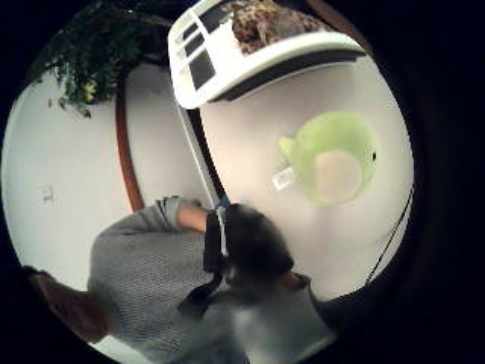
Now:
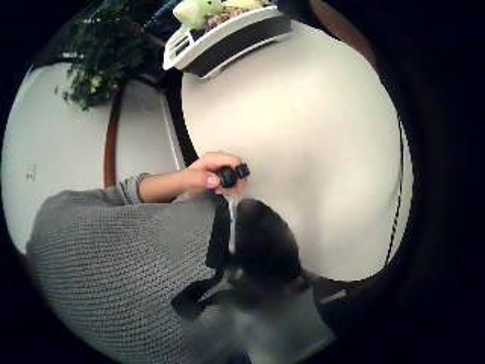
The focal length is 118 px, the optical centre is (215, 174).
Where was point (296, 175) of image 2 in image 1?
[310, 244]
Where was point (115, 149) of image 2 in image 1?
[129, 145]
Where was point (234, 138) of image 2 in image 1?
[266, 199]
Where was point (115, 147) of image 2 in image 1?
[129, 143]
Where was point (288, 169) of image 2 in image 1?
[306, 238]
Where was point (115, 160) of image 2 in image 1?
[131, 156]
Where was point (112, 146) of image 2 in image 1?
[125, 142]
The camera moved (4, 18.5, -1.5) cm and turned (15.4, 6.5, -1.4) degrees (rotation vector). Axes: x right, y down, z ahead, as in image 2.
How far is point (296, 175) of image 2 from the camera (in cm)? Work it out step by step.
Match in image 1: (310, 244)
Lens distortion: too large to triangulate
Depth ≈ 16.1 cm
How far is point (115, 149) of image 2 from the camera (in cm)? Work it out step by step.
Match in image 1: (129, 145)
Lens distortion: too large to triangulate
Depth ≈ 87.5 cm
